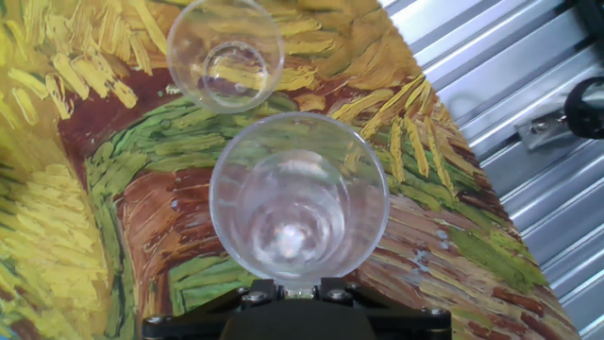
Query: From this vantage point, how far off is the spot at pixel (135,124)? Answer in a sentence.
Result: Relative to the camera, the spot at pixel (135,124) sits at a depth of 14.0 inches.
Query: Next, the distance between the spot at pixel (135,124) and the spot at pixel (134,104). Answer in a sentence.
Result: The estimated distance from the spot at pixel (134,104) to the spot at pixel (135,124) is 0.7 inches.
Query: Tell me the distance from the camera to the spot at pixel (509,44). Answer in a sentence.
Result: The spot at pixel (509,44) lies at roughly 15.7 inches from the camera.
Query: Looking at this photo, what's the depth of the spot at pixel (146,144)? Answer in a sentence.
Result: Relative to the camera, the spot at pixel (146,144) sits at a depth of 14.0 inches.
